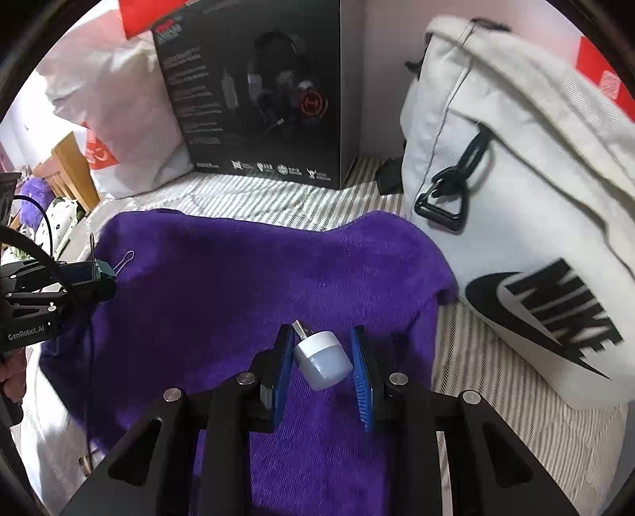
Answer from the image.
width (the small white USB lamp) - 2.1 centimeters.
camera range to the small white USB lamp - 9.9 centimeters.
